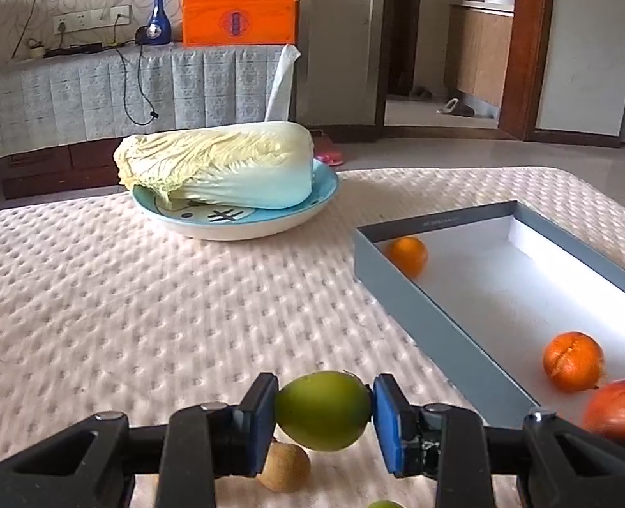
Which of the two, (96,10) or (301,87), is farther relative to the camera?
(301,87)

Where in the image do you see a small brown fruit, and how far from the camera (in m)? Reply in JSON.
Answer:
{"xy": [285, 468], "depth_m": 0.201}

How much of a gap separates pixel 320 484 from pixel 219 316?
0.15 m

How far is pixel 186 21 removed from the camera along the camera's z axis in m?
1.50

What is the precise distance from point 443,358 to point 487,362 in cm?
4.4

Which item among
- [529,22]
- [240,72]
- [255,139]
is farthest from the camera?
[529,22]

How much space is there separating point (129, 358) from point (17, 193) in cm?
171.9

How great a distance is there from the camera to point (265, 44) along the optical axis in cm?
159.8

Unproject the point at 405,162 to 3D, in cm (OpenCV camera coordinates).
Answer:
(41.9, -41.6, 210.8)

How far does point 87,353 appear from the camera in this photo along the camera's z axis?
28.4 cm

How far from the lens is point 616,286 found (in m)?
0.32

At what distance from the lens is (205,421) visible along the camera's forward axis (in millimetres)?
97

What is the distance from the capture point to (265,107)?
1.71m

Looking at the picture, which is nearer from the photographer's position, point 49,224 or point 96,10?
point 49,224

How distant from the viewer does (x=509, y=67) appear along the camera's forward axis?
249.9 centimetres

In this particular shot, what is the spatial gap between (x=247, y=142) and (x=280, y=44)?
132.8 cm

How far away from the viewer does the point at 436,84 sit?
3.44m

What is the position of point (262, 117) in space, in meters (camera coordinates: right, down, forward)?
(-0.188, -0.509, 1.719)
